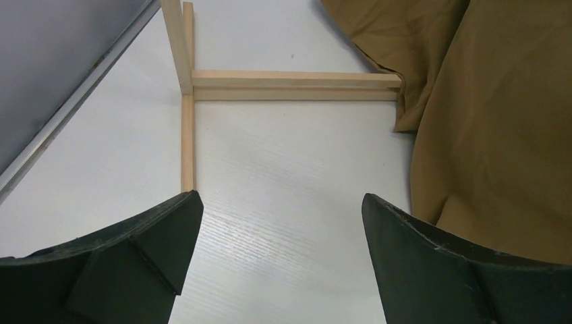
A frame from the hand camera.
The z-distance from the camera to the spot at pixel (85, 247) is 77 mm.
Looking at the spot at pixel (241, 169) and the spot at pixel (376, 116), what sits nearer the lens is the spot at pixel (241, 169).
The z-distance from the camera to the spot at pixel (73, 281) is 64 mm.
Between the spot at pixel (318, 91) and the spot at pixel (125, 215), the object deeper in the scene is the spot at pixel (318, 91).
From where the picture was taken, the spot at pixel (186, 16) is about 384 mm away.
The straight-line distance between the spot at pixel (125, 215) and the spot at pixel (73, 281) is 258 mm.
